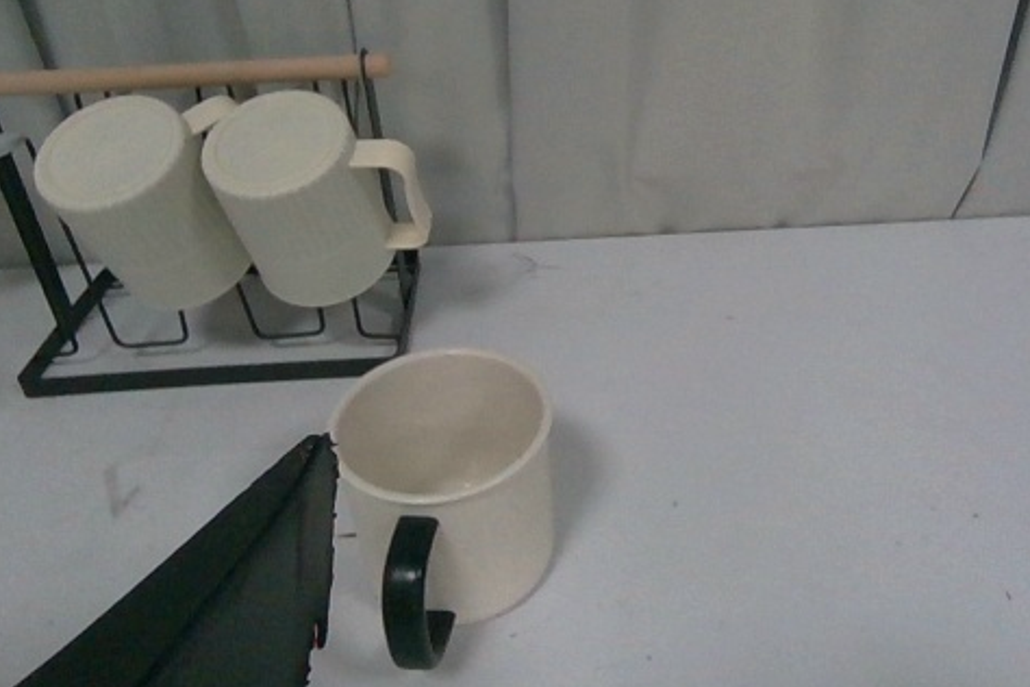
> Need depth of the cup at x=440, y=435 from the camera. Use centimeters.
It's 42.7 centimeters away.
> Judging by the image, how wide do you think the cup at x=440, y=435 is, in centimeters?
The cup at x=440, y=435: about 8.0 centimeters.
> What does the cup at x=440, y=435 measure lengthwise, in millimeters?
I'd say 119 millimeters.
